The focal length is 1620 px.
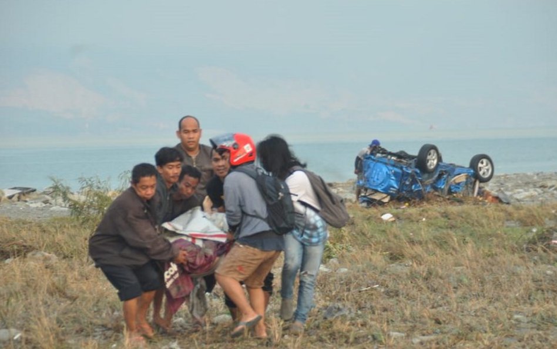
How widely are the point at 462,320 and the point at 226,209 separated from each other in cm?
242

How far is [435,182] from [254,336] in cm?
2101

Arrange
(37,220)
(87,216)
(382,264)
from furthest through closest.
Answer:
(37,220) → (87,216) → (382,264)

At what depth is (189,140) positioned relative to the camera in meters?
13.5

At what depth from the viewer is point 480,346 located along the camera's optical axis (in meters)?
11.6

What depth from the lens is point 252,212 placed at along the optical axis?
1181 centimetres

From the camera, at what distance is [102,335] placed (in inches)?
496

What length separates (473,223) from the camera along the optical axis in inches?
1003

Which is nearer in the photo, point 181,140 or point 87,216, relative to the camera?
point 181,140

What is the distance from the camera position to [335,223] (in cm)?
1248

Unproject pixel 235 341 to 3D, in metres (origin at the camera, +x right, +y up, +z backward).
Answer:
(-0.32, -1.25, -12.13)

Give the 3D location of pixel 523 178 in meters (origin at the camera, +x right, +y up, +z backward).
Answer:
(8.46, -0.12, -55.77)

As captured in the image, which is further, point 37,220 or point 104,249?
point 37,220

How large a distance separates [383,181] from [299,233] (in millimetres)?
19454

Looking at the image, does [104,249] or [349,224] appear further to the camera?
[349,224]

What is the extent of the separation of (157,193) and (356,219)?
14.5 m

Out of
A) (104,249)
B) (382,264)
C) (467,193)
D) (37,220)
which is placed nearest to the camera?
(104,249)

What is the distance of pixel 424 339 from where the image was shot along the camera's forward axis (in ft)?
40.0

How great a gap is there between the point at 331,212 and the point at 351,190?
1265 inches

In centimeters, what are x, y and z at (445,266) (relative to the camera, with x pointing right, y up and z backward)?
(180, -100, -1751)

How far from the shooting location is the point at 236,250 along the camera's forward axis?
11.9 m

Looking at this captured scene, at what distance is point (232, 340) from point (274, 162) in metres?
1.38

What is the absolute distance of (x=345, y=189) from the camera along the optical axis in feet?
153
